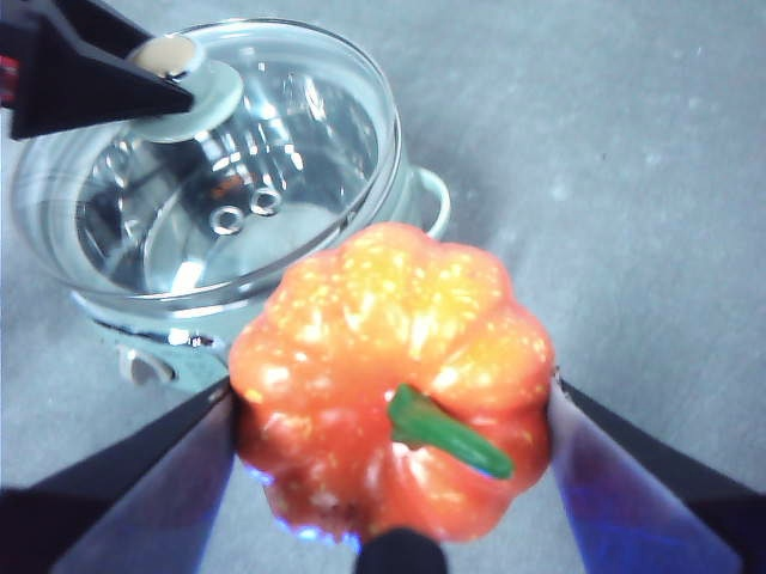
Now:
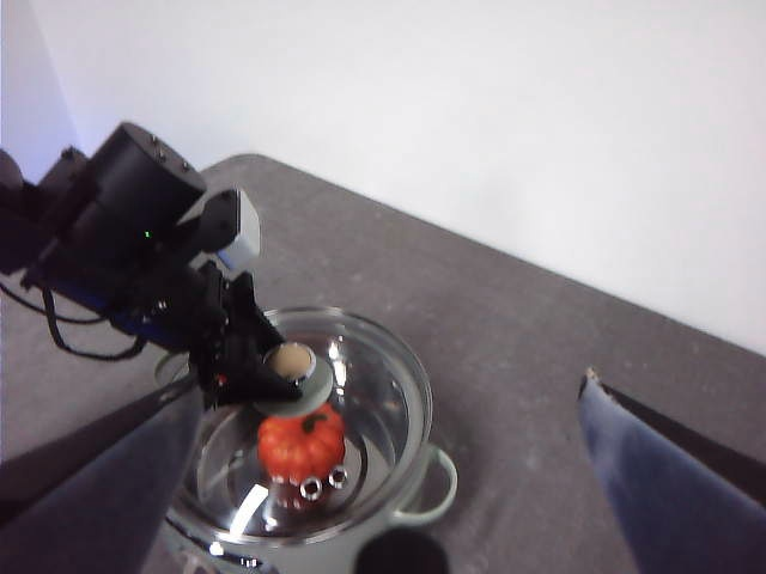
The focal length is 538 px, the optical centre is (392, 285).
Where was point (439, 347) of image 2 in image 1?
[429, 85]
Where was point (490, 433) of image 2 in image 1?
[502, 170]
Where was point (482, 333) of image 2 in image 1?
[482, 56]
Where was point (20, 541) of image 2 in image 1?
on the gripper
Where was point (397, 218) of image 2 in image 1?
out of view
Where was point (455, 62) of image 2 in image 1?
out of view
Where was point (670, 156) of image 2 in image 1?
out of view
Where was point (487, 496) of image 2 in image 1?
[506, 239]
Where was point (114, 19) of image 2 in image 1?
out of view
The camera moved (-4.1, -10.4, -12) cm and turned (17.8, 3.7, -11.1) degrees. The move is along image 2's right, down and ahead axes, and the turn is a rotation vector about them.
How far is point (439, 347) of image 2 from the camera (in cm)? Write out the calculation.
Match in image 1: (429, 85)
Lens distortion: small
Corrected for the turn = (429, 85) rotated by (-17.8, -3.7, 11.1) degrees = (413, 267)
Shift in y = 267 - 347 = -80 px
Pixels from centre = 267 - 285 = -18 px
Depth = (focal length * move down - pixels from centre * move ahead) / shift = (538 * (-10.4) - (-18) * (-12)) / (-80) = (-5595.2 - 216) / (-80) = -5811.2 / (-80) = 72.6 cm
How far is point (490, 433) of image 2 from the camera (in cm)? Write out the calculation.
Match in image 1: (502, 170)
Lens distortion: small
Corrected for the turn = (502, 170) rotated by (-17.8, -3.7, 11.1) degrees = (469, 358)
Shift in y = 358 - 433 = -75 px
Pixels from centre = 358 - 285 = 73 px
Depth = (focal length * move down - pixels from centre * move ahead) / shift = (538 * (-10.4) - 73 * (-12)) / (-75) = (-5595.2 - (-876)) / (-75) = -4719.2 / (-75) = 62.9 cm
